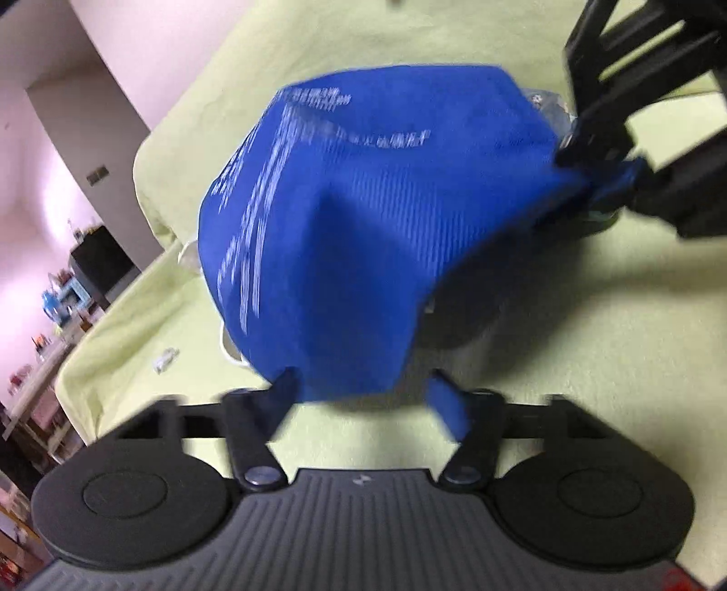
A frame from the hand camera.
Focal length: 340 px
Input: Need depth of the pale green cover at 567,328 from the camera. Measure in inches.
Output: The pale green cover at 567,328 sits about 6.9 inches away.
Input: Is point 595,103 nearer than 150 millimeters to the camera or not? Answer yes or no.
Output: yes
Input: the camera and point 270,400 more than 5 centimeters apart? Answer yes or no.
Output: yes
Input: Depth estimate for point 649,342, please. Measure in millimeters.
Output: Around 132 millimeters.
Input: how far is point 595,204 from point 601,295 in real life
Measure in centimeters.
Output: About 8.4 centimeters, straight-line.
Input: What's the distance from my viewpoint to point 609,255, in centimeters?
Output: Approximately 18.9 centimeters.
